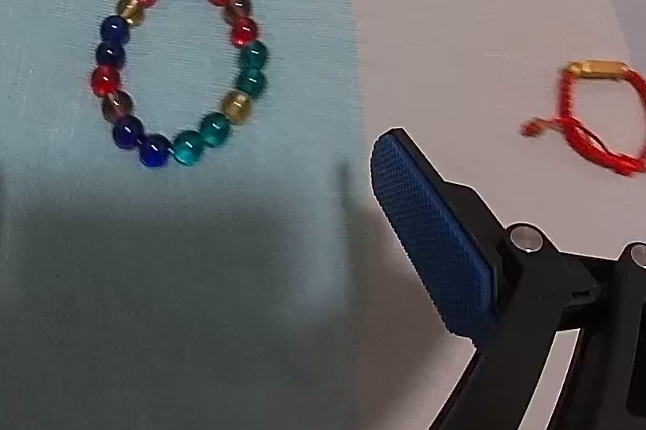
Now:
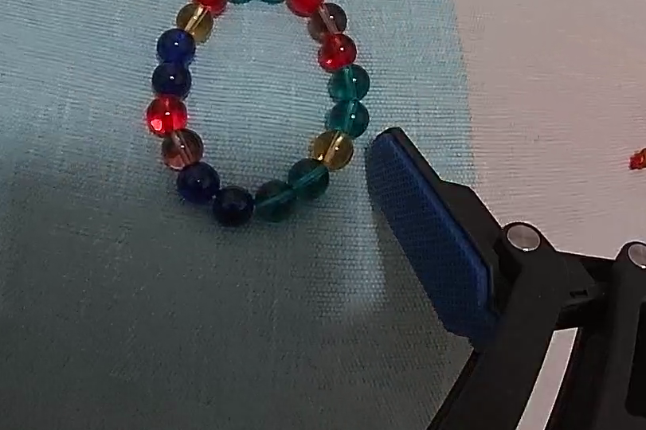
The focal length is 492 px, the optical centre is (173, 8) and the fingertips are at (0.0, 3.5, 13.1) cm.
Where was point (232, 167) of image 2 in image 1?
[154, 119]
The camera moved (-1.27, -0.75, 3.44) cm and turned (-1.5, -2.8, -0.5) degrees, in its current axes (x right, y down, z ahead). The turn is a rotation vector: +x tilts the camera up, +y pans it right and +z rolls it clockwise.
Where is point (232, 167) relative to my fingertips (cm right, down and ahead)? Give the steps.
In image 1: (154, 119)
Lens distortion: small
With the camera's turn undone = (154, 119) rotated by (1.5, 2.8, 0.5) degrees = (177, 105)
Parallax in y = 105 - 167 = -62 px
Pixels from centre = 105 - 8 = 97 px
Depth = (focal length * move down - pixels from centre * move ahead) / parallax = (492 * (-0.75) - 97 * 3.44) / (-62) = (-369 - 333.68) / (-62) = -702.68 / (-62) = 11.3 cm
Right of the camera ≈ 1.4 cm
Down from the camera ≈ 3.8 cm
Offset = (right, down, depth) - fingertips = (1.4, 3.8, 11.3) - (0.0, 3.5, 13.1) = (1.4, 0.3, -1.8) cm
Between the fingers? yes
